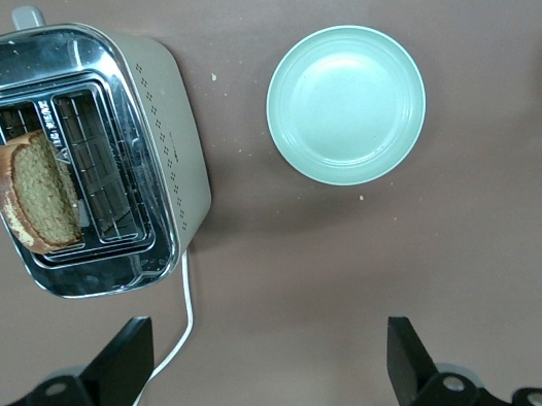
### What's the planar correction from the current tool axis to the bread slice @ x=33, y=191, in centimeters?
left: 21.4 cm; up: 3.3 cm

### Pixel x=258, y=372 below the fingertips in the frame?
yes

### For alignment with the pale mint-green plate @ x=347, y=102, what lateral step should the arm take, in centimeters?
right: 7.5 cm

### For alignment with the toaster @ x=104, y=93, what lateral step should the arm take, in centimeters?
left: 15.3 cm

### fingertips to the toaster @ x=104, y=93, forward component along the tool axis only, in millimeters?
183 mm

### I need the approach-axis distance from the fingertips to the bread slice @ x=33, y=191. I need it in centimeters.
17.5 cm

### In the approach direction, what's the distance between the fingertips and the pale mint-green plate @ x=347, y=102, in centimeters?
36.5 cm

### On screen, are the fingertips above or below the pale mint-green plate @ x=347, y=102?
below

